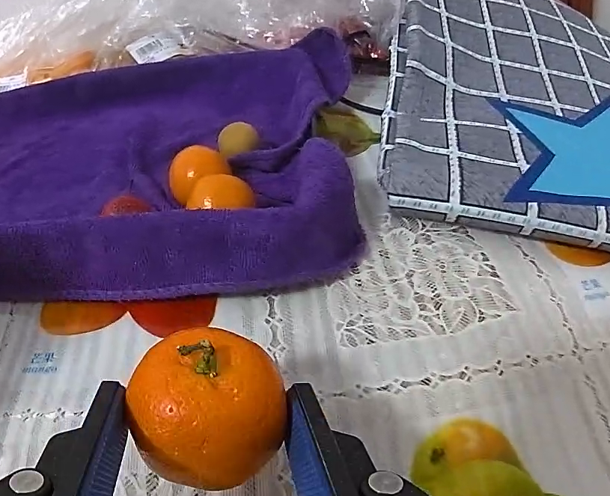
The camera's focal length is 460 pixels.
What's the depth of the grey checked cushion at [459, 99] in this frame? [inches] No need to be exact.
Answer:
11 in.
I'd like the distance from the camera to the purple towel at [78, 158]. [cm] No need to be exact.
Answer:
28 cm.
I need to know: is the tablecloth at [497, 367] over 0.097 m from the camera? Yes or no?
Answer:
Yes.
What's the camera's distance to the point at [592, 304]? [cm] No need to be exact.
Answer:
18 cm.
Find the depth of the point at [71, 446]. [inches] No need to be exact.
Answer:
3 in.
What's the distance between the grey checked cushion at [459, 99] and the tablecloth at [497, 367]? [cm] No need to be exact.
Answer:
19 cm.
